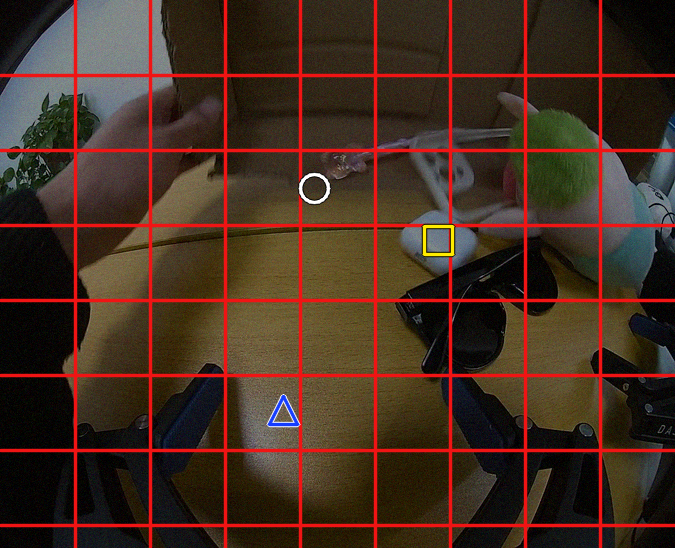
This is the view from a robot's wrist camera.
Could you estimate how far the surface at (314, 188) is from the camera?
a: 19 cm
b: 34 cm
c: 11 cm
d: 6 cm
a
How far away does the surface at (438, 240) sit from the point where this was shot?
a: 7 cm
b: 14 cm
b
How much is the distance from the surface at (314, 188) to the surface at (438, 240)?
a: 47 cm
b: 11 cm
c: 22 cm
b
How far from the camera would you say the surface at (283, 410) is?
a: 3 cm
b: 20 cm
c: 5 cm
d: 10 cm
d
